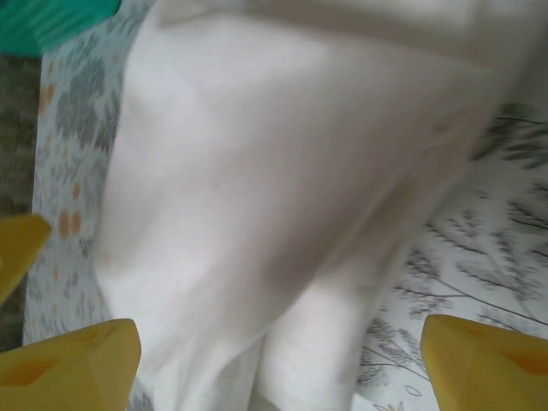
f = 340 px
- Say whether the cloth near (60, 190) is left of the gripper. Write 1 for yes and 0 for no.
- 1
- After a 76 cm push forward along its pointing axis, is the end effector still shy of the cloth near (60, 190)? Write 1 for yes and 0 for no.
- 0
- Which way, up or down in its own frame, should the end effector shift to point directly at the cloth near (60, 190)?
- down
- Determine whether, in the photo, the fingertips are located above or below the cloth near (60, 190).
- below
